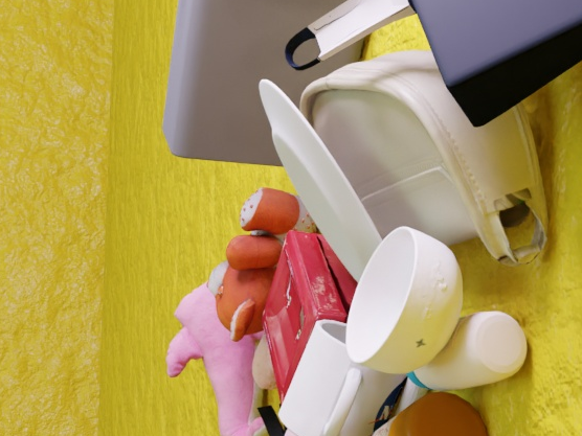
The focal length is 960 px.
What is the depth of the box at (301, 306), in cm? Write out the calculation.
Opposite edges: (325, 241), (281, 397)
Real size ≈ 16.2 cm
Apparent size = √((325 - 281)² + (397 - 241)²) = 162 px
Distance = focal length · real size / apparent size = 960 · 16.2 / 162 = 96.0 cm
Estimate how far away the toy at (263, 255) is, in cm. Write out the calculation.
Opposite edges: (295, 195), (222, 327)
Real size ≈ 16.9 cm
Apparent size = √((295 - 222)² + (327 - 195)²) = 151 px
Distance = focal length · real size / apparent size = 960 · 16.9 / 151 = 107.4 cm
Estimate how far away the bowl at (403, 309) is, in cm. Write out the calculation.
Opposite edges: (403, 226), (403, 373)
Real size ≈ 10.5 cm
Apparent size = 373 - 226 = 147 px
Distance = focal length · real size / apparent size = 960 · 10.5 / 147 = 68.6 cm
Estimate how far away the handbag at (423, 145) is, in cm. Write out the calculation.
Opposite edges: (311, 126), (531, 128)
Real size ≈ 17.0 cm
Apparent size = √((531 - 311)² + (128 - 126)²) = 220 px
Distance = focal length · real size / apparent size = 960 · 17.0 / 220 = 74.2 cm
